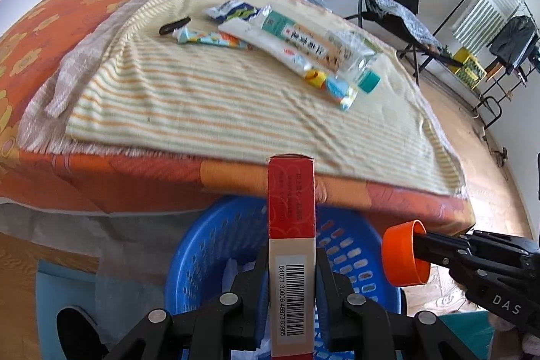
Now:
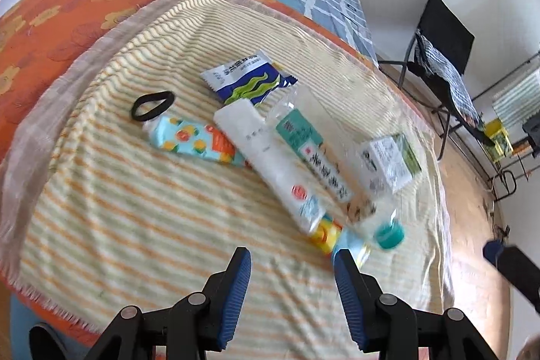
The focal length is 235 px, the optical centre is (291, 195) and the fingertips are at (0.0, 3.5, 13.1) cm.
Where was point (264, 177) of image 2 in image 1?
[262, 48]
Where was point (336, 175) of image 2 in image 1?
[312, 40]
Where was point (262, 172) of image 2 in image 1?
[260, 45]
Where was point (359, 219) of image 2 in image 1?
[339, 66]
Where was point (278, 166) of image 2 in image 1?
[270, 41]
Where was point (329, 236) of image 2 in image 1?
[319, 74]
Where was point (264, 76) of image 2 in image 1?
[245, 8]
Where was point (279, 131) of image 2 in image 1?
[265, 29]
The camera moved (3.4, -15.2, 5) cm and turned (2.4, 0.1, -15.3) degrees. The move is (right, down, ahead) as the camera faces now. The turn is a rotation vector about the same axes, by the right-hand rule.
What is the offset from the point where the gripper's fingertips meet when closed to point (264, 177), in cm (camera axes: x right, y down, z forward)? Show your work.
Same point in image 1: (262, 48)
Lens distortion: too large to triangulate
Depth by eye ≈ 19.5 cm
Right of the camera = (x - centre x) · depth / focal length = (264 - 291) · 19.5 / 235 = -2.2 cm
Down from the camera = (y - centre y) · depth / focal length = (177 - 195) · 19.5 / 235 = -1.5 cm
Offset = (right, down, depth) - fingertips = (-2.2, -1.5, 19.5) - (0.0, 3.5, 13.1) = (-2.2, -5.0, 6.4) cm
Between the fingers? no
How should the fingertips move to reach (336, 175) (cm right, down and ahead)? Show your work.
Same point in image 1: (312, 40)
Lens distortion: too large to triangulate
Depth by eye ≈ 20.5 cm
Right of the camera = (x - centre x) · depth / focal length = (336 - 291) · 20.5 / 235 = 3.9 cm
Down from the camera = (y - centre y) · depth / focal length = (175 - 195) · 20.5 / 235 = -1.7 cm
Offset = (right, down, depth) - fingertips = (3.9, -1.7, 20.5) - (0.0, 3.5, 13.1) = (3.9, -5.2, 7.4) cm
Between the fingers? no
